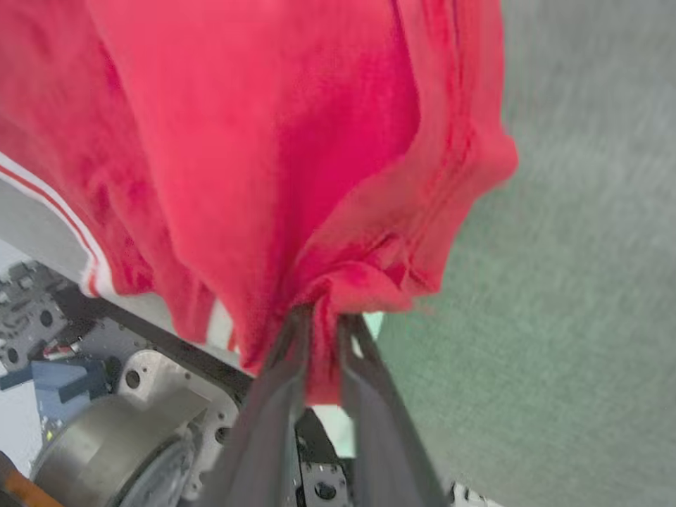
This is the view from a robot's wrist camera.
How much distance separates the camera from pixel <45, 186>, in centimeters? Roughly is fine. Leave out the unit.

14

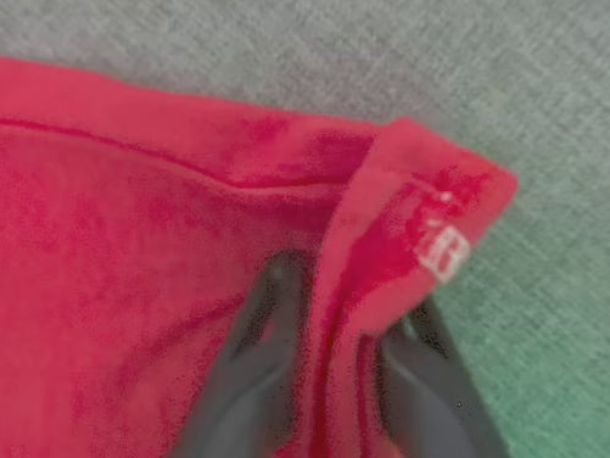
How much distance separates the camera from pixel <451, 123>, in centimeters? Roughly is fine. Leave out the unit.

10

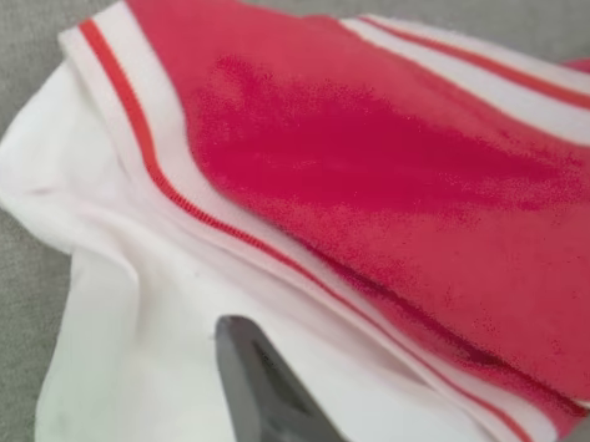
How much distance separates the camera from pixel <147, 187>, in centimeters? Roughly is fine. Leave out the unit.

14

